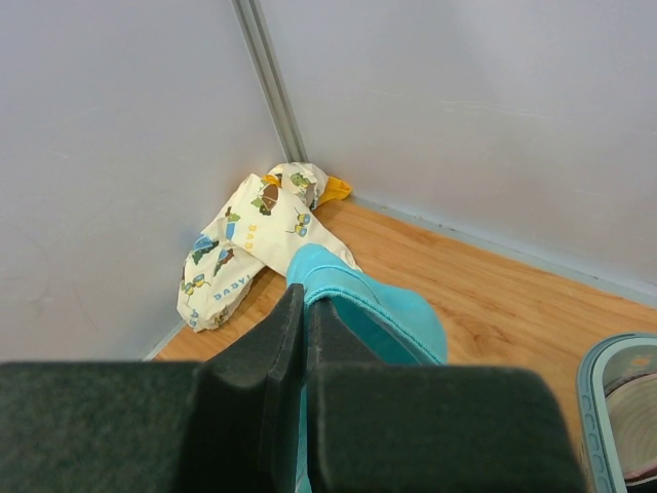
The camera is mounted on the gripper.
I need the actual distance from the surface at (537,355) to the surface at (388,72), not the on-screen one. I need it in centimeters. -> Around 44.2 cm, point to point.
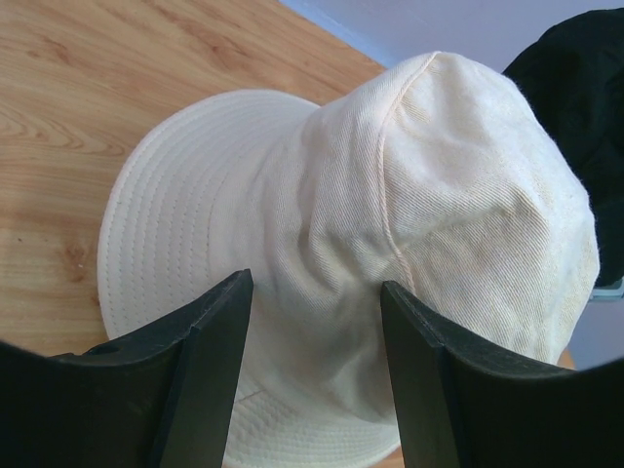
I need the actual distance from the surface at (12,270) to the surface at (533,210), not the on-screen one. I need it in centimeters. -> Around 28.8 cm, point to point.
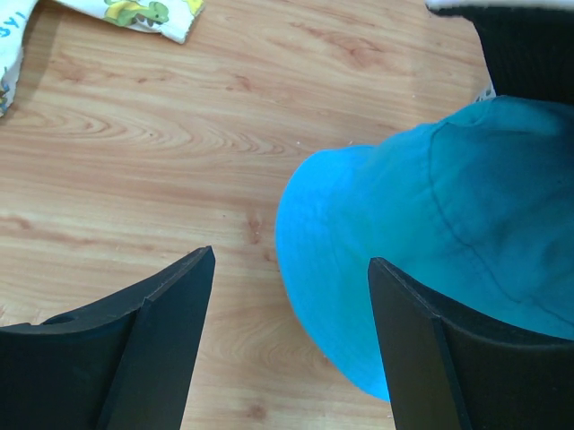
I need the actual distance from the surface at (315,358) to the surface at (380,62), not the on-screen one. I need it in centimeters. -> Around 38.6 cm, point to point.
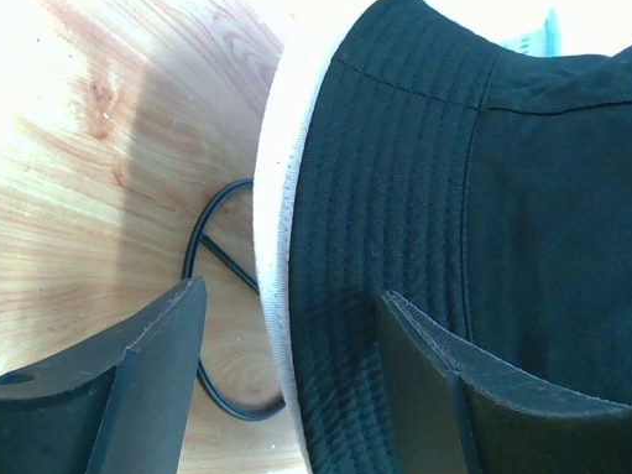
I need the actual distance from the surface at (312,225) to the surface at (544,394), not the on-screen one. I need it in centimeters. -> Around 8.9 cm, point to point.
